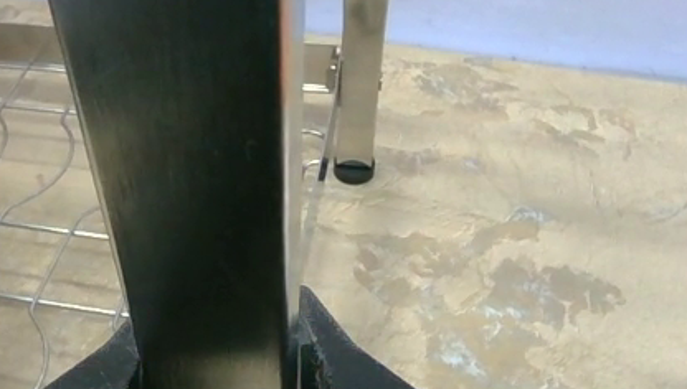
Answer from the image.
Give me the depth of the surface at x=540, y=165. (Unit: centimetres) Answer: 42.6 centimetres
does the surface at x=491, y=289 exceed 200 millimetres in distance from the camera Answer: yep
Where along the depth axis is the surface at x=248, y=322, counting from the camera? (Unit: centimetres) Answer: 8.2 centimetres
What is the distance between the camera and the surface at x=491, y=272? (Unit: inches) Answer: 14.5 inches
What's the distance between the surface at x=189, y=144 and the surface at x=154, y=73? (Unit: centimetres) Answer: 0.8 centimetres
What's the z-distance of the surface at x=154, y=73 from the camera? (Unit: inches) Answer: 2.3 inches
